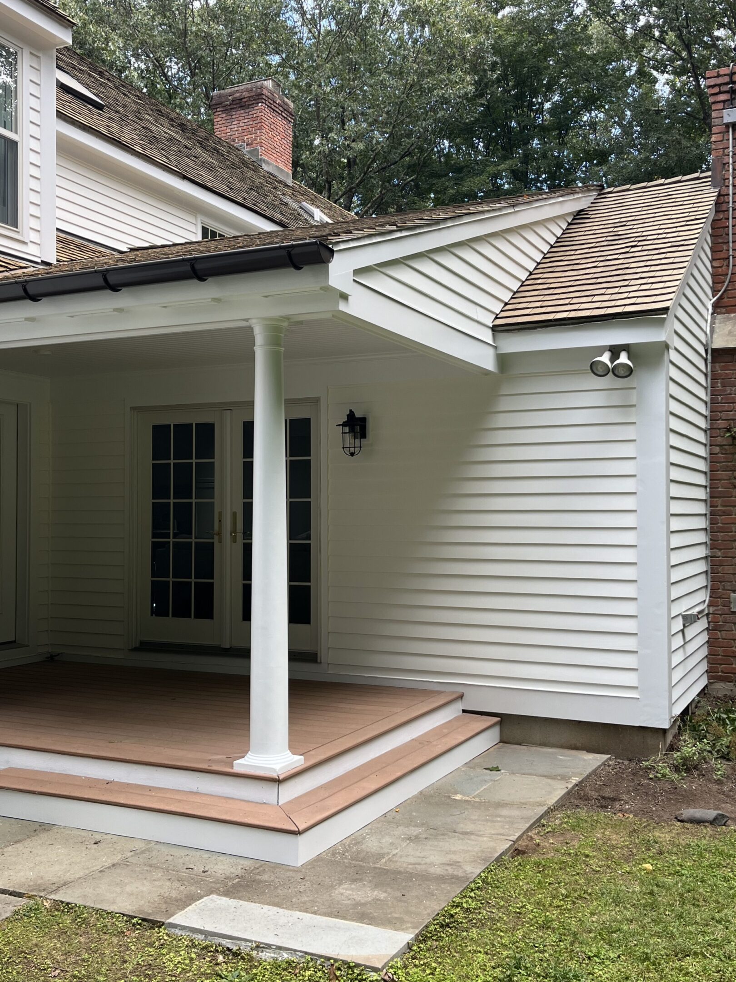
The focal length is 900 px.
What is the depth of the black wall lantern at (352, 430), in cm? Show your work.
Opposite edges: (349, 409), (358, 454)
Actual span ≈ 34.8 cm
Span in the image = √((358 − 349)² + (454 − 409)²) = 46 px
Distance = focal length × actual span ÷ span in the image = 900 × 34.8 ÷ 46 = 680.9 cm
